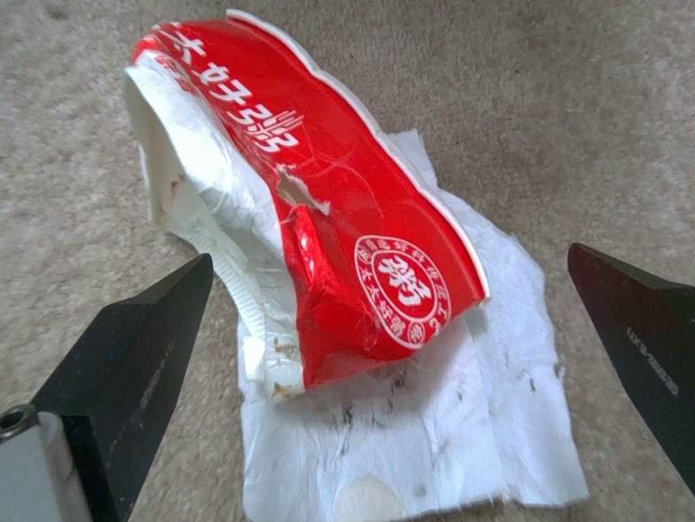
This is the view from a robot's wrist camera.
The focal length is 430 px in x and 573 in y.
1. Does the gap between the lens and the point at 626,500 exceed 30 centimeters?
nope
2. How far does the point at 502,419 sit from the point at 626,500 in cm? Leave out the unit.
5.2
3. How far is the point at 553,149 away from the point at 13,390 in cm? Leave out the unit.
23.8
4. In this image, is the point at 76,257 over 40 centimeters away from the camera?
nope
5. Compute the norm of the vector from the point at 386,46 to the point at 76,257. (in cm) Leave out the unit.
15.9
6. Along the viewing direction, how far away is the point at 13,390 in cm? Leave out the unit.
15.7
7. Can you tell how far the point at 386,46 is from the camera in cm? Leave out the unit.
21.8
8. whats closer to the camera the point at 553,149 or the point at 502,419
point at 502,419
